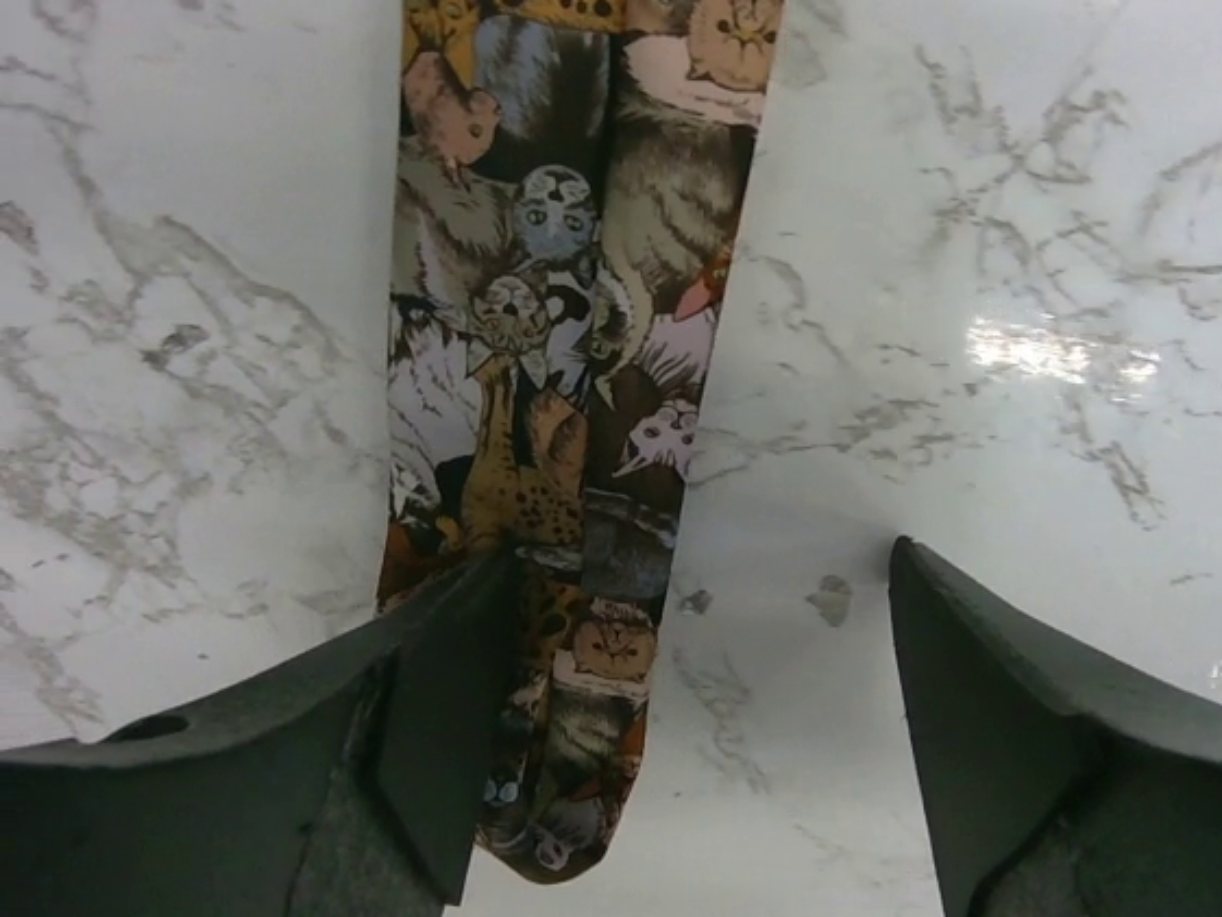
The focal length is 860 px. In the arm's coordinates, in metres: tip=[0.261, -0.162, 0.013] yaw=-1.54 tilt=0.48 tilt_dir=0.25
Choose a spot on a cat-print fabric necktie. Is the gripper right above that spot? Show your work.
Cat-print fabric necktie: at (589, 66)
Going straight down, the gripper lands at: (702, 551)
Gap right in the picture ≈ -0.013 m
Gap up in the picture ≈ 0.079 m
Picture right, in the arm's axes = (cos(yaw), sin(yaw)) = (cos(-1.54), sin(-1.54)) = (0.031, -1.000)
Picture up, in the arm's axes = (-sin(yaw), cos(yaw)) = (1.000, 0.031)
Move = gap right × picture right + gap up × picture up = -0.013 × (0.031, -1.000) + 0.079 × (1.000, 0.031) = (0.079, 0.015) m
Goal = tip + move = (0.261, -0.162) + (0.079, 0.015) = (0.340, -0.147) m
Length of the move = √(0.079² + 0.015²) = 0.080 m
Lined up (within 0.02 m)? 0.080 ≥ 0.02, so no
